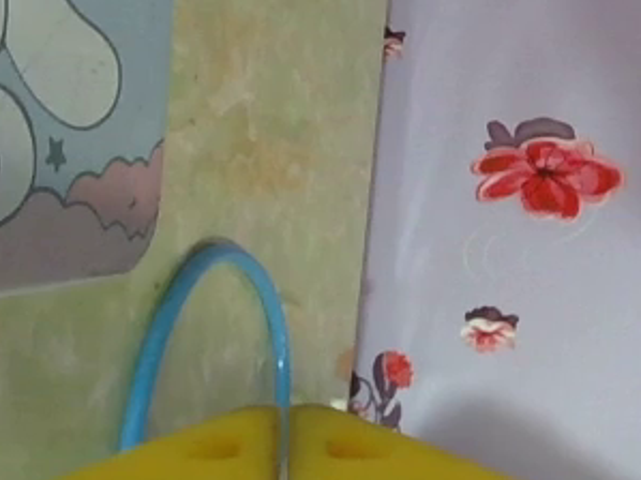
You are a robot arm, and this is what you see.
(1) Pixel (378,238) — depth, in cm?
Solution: Maybe 74.7 centimetres.
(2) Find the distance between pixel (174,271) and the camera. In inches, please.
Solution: Roughly 13.9 inches from the viewpoint.
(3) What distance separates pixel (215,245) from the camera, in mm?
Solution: I'd estimate 386 millimetres.
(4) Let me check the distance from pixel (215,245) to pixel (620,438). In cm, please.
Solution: Roughly 42.6 centimetres in a straight line.
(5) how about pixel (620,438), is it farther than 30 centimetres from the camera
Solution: Yes.
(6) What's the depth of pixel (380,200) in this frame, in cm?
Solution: I'd estimate 75.2 centimetres.
